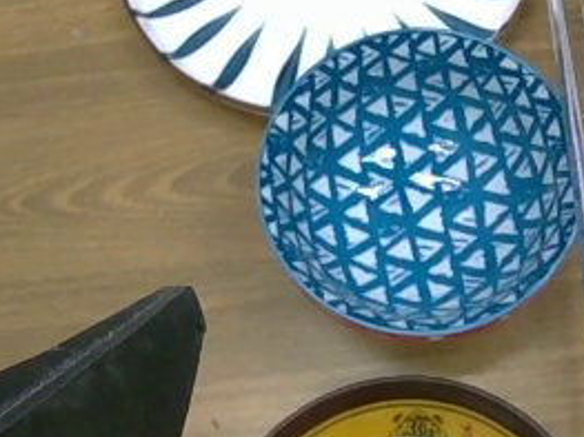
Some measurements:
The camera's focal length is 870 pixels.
**Question:** In this image, which is closer: pixel [442, 393] or pixel [81, 125]?
**Answer:** pixel [442, 393]

**Question:** In this image, which is closer: pixel [416, 424] or pixel [160, 29]?
**Answer:** pixel [416, 424]

**Question:** Pixel [300, 80] and pixel [160, 29]: distance in millimetres? A rough figure will do. Digits only.
**Answer:** 115

